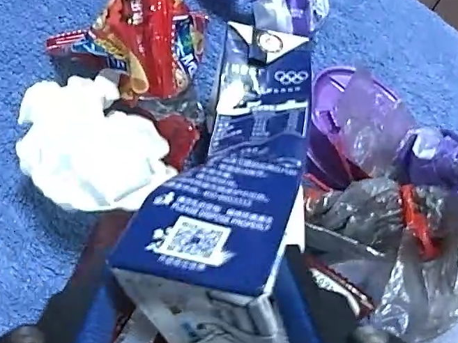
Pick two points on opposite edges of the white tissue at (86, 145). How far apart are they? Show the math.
Actual span ≈ 4.3 cm
Edge pixels: (34, 184), (128, 114)
Span in pixels = √((128 - 34)² + (184 - 114)²) = 117 px
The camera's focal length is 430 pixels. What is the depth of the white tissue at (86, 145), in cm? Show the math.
Distance = focal length · actual span / span in pixels = 430 · 4.3 / 117 = 15.8 cm
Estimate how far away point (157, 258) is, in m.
0.095
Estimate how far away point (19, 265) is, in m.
0.144
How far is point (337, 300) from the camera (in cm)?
9.0
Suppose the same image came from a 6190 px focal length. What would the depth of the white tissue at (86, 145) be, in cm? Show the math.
Distance = focal length · actual span / span in pixels = 6190 · 4.3 / 117 = 227.5 cm
